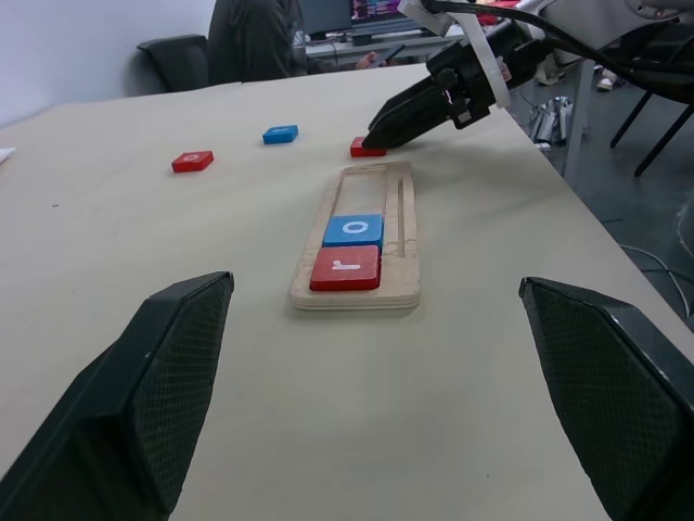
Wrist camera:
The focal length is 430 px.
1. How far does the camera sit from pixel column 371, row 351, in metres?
0.186m
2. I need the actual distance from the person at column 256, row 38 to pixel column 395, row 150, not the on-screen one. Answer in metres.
0.700m
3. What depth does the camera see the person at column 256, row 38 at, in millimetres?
926mm
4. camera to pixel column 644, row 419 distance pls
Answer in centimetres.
6.2cm
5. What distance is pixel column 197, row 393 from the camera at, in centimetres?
7.9cm
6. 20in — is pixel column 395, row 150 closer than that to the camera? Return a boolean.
true
